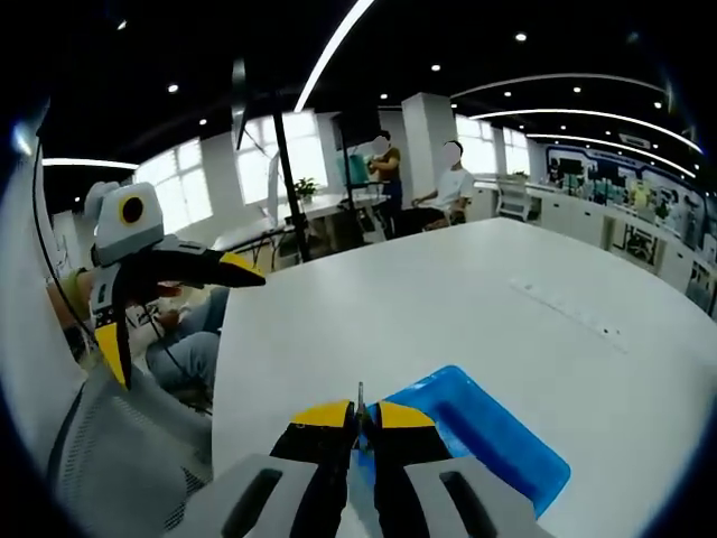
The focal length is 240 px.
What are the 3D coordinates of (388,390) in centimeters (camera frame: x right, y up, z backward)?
(3.1, -12.3, -25.9)

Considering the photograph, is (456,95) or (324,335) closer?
(324,335)

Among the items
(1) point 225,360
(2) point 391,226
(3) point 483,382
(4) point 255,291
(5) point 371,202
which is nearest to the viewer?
(3) point 483,382

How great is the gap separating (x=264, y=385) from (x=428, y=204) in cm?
226.1

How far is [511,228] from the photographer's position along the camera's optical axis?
789mm

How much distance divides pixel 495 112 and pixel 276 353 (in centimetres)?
576.3

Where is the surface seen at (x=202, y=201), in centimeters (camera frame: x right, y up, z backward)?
(-281.7, 149.5, -330.1)

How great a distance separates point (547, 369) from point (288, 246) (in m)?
2.161

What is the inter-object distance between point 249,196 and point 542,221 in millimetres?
4333

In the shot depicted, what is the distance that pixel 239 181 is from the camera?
3.454m

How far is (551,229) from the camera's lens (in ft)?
5.925

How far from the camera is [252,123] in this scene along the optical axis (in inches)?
121.85

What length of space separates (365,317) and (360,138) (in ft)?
5.433

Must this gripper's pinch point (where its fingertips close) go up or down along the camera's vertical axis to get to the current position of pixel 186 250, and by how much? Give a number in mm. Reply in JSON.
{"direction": "up", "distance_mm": 95}

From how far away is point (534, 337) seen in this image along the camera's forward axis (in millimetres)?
281

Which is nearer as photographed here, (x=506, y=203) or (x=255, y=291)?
(x=255, y=291)

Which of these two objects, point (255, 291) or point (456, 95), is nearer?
point (255, 291)

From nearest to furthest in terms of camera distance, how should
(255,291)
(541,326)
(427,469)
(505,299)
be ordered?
(427,469) → (541,326) → (505,299) → (255,291)

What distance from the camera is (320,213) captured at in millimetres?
2033

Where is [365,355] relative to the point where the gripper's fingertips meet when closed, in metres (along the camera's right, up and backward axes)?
(0.001, -0.035, -0.192)

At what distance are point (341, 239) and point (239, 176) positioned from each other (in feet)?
7.887

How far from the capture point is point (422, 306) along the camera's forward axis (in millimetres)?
408

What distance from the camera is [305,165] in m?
3.775

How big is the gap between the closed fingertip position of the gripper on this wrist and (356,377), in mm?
167

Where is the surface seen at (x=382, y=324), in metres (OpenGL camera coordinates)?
(0.033, -0.062, -0.378)

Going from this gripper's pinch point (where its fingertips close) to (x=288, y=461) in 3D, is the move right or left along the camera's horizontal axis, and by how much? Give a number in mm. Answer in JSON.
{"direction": "left", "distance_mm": 25}

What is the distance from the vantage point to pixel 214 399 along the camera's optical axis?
256 mm
